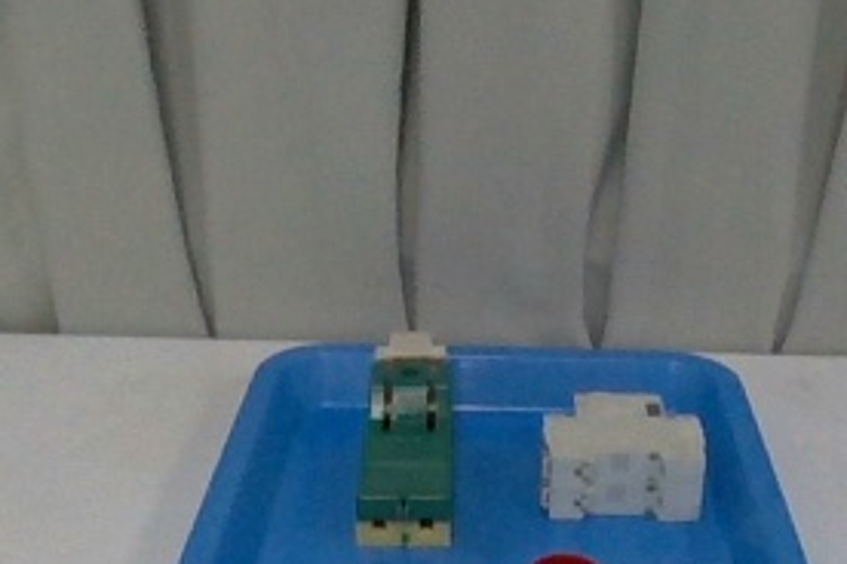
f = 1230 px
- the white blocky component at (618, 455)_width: 0.075 m
